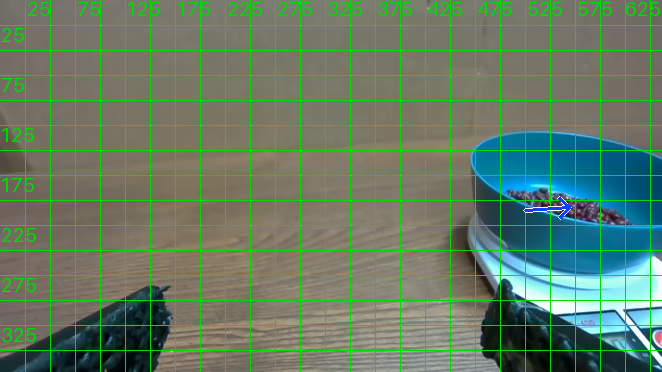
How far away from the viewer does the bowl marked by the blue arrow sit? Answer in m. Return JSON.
{"answer_m": 0.320}
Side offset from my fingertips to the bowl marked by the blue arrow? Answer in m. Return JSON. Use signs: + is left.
{"left_m": -0.228}
